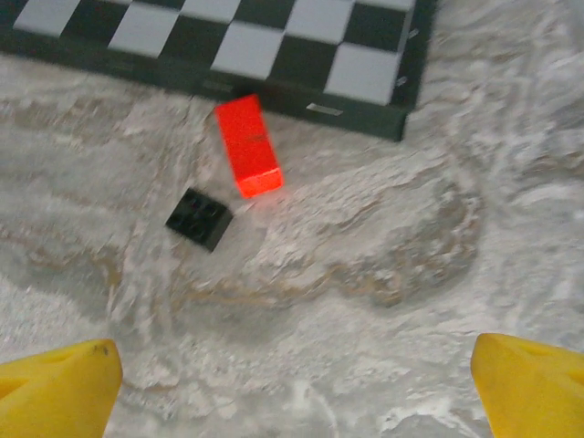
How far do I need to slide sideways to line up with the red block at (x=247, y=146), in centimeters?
3.0 left
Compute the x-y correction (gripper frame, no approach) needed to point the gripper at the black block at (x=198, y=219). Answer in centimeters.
6.2 left / 2.7 down
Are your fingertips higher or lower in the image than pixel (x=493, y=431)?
higher
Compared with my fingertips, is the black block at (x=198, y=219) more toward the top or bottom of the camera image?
top
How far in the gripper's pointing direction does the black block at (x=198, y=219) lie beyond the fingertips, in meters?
0.140
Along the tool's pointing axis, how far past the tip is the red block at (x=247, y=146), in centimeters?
16.2
